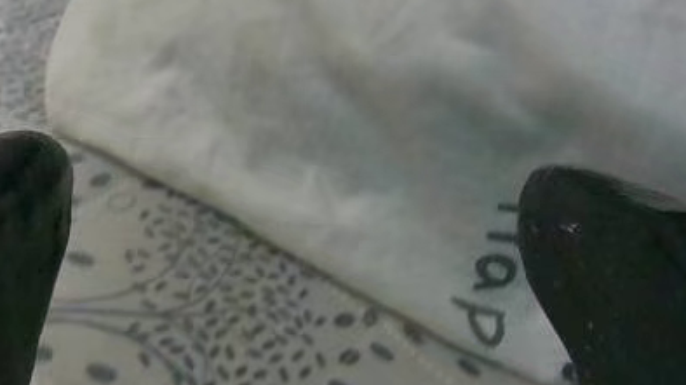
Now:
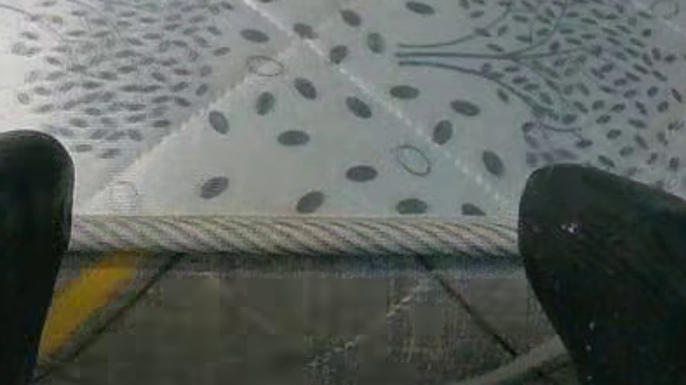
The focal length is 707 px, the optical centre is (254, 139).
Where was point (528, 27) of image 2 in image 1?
[188, 283]
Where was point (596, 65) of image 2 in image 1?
[248, 326]
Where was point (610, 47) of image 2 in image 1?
[265, 308]
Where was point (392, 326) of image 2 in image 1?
out of view
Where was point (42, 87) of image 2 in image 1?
out of view
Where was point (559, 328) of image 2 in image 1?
on the gripper
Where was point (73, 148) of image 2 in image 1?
out of view
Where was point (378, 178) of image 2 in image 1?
out of view
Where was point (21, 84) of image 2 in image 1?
out of view
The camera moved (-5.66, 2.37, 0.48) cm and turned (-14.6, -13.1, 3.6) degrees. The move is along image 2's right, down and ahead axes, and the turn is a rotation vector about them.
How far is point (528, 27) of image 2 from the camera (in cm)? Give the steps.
Same point in image 1: (188, 283)
Lens distortion: small
Without the rotation = (188, 283) rotated by (14.6, 13.1, -3.6) degrees = (354, 99)
Disparity in x = 354 − 528 = -174 px
Pixels from centre = 354 − 254 = 100 px
Depth = (focal length × move right − pixels from centre × move ahead) ÷ disparity = (707 × (-5.66) − 100 × 0.48) ÷ (-174) = (-4001.62 − 48) ÷ (-174) = -4049.62 ÷ (-174) = 23.3 cm
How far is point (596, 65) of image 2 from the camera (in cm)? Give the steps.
Same point in image 1: (248, 326)
Lens distortion: small
Without the rotation = (248, 326) rotated by (14.6, 13.1, -3.6) degrees = (417, 138)
Disparity in x = 417 − 596 = -179 px
Pixels from centre = 417 − 254 = 163 px
Depth = (focal length × move right − pixels from centre × move ahead) ÷ disparity = (707 × (-5.66) − 163 × 0.48) ÷ (-179) = (-4001.62 − 78.24) ÷ (-179) = -4079.86 ÷ (-179) = 22.8 cm
